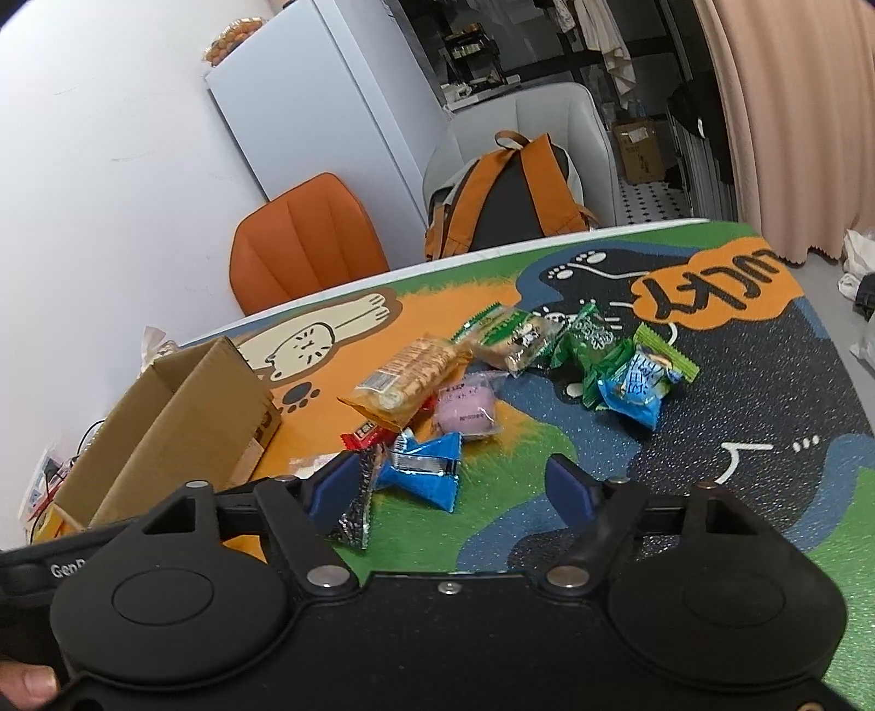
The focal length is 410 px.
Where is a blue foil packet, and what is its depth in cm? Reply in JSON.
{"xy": [424, 470], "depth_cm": 21.8}
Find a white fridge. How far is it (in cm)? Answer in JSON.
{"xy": [326, 89], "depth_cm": 90.8}
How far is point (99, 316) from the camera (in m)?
0.715
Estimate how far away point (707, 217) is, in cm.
138.1
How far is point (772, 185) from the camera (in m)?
1.007
